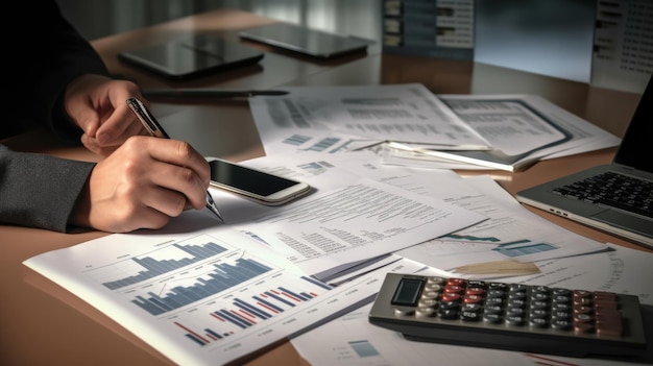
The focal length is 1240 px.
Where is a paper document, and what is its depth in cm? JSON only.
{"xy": [343, 213], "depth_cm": 110.5}
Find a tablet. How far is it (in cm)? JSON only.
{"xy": [192, 56], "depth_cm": 157.2}
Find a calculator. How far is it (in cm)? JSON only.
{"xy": [509, 315], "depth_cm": 91.3}
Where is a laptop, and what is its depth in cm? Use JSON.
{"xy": [607, 176], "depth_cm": 116.9}
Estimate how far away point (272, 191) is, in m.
1.142
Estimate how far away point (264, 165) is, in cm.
122.2
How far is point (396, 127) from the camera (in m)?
1.330
